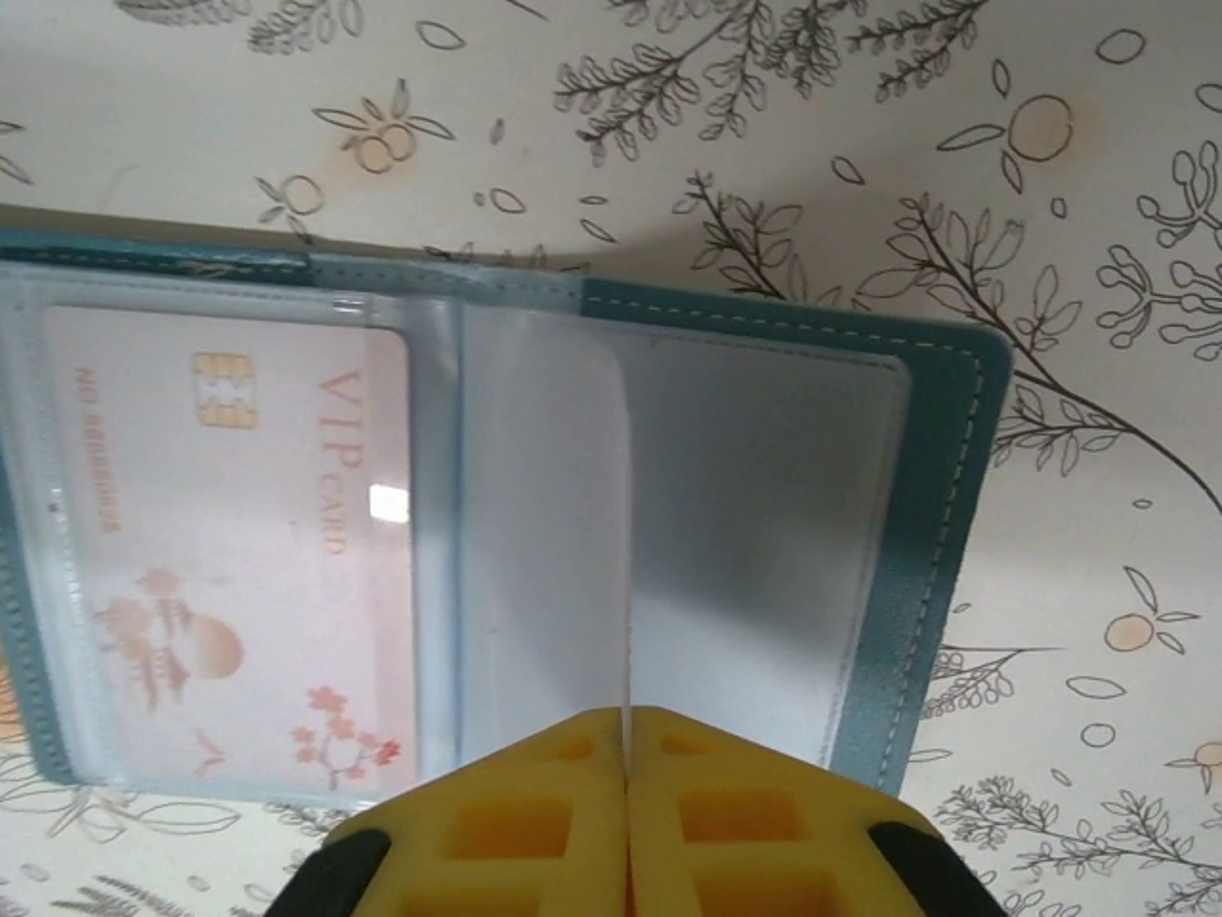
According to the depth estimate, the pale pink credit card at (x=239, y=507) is twelve centimetres from the camera.
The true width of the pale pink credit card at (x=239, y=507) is six centimetres.
